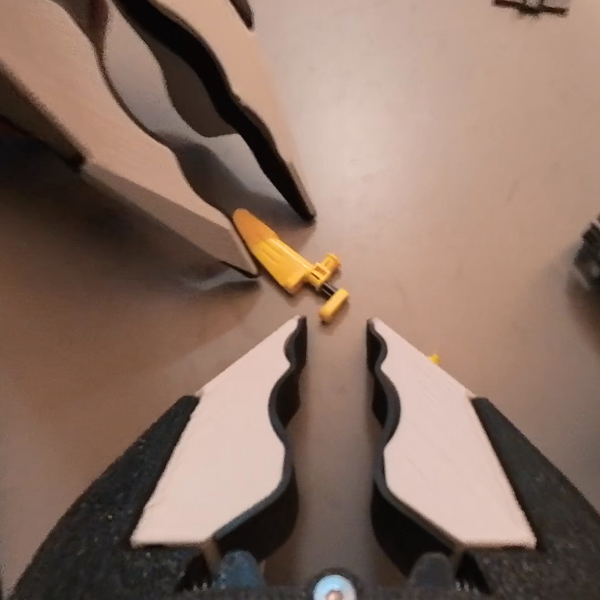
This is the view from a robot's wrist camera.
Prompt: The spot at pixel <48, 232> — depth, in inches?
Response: 7.6 in.

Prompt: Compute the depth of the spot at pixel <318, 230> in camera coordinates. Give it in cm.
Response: 17.6 cm.

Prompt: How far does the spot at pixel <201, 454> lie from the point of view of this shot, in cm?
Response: 7.7 cm.

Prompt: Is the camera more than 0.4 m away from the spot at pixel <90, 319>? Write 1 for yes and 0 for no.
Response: 0

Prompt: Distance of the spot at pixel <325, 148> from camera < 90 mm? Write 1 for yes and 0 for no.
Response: 0

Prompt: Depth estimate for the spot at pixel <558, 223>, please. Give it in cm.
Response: 16.0 cm.

